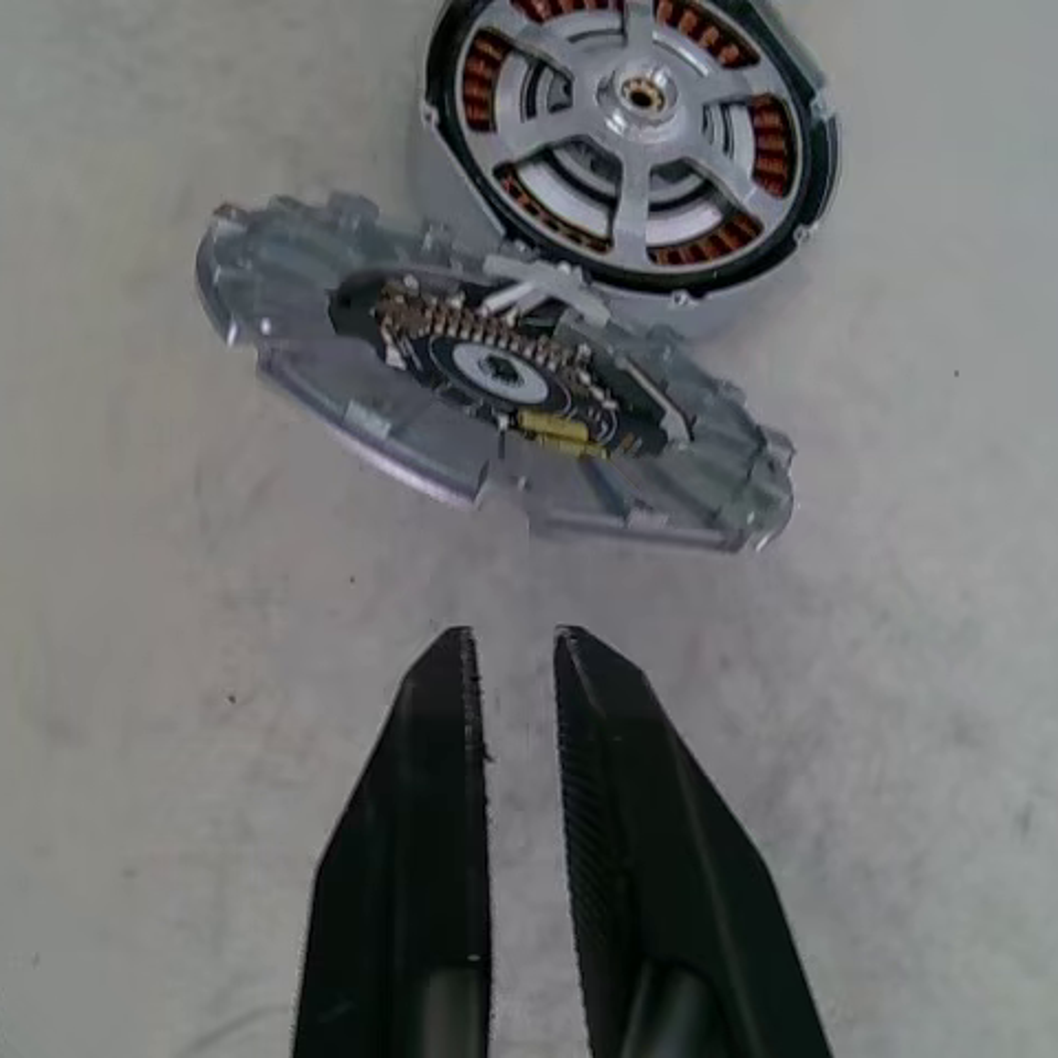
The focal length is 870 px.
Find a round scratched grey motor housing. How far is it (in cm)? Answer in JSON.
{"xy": [646, 142], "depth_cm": 19.4}
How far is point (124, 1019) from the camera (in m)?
0.148
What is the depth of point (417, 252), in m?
0.155
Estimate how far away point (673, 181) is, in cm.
19.3
